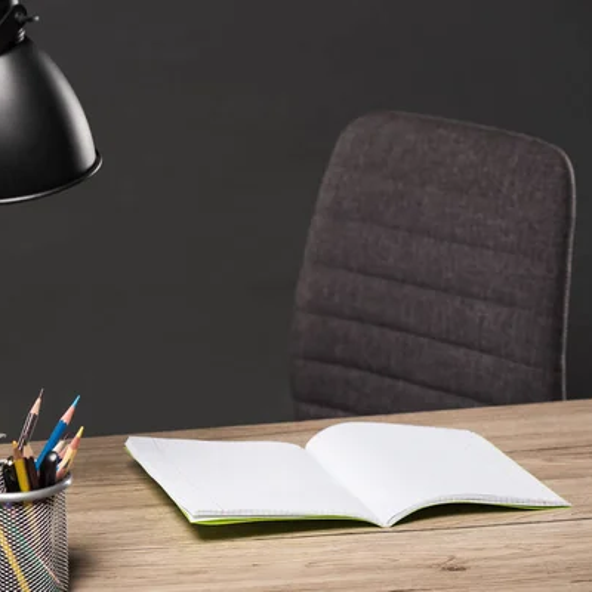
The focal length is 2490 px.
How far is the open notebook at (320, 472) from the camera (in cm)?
219.3
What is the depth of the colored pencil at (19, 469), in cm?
197.4
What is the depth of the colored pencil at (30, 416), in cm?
206.0
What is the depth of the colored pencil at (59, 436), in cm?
203.0
